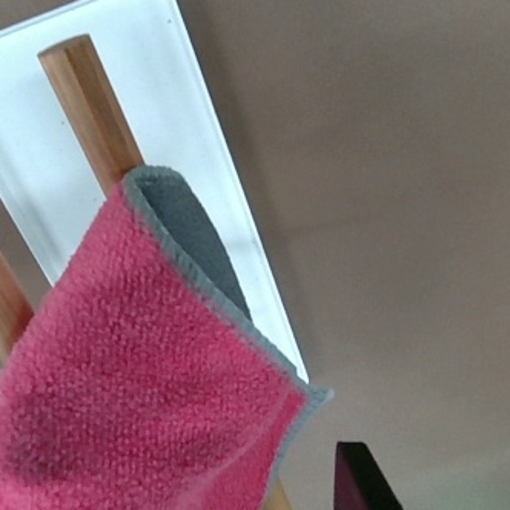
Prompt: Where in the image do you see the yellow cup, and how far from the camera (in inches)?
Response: no yellow cup in this image

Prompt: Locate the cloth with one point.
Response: (142, 429)

